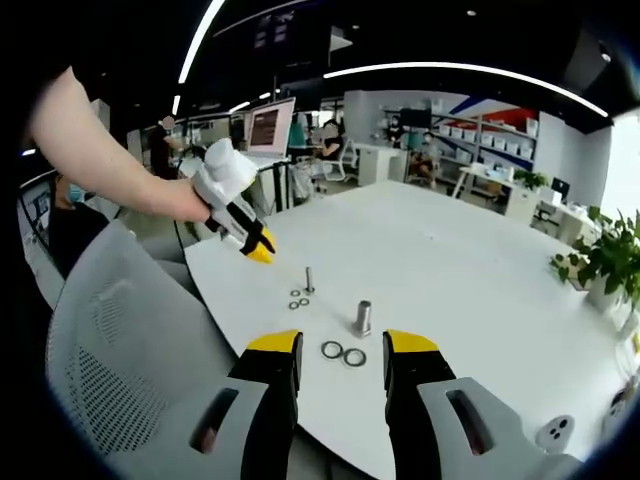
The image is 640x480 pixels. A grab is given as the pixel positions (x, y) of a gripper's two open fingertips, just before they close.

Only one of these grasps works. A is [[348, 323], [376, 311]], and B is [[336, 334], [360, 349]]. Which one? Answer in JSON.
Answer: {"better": "A", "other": "misses"}

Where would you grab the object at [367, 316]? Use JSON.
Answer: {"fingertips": [[350, 314], [375, 319]]}

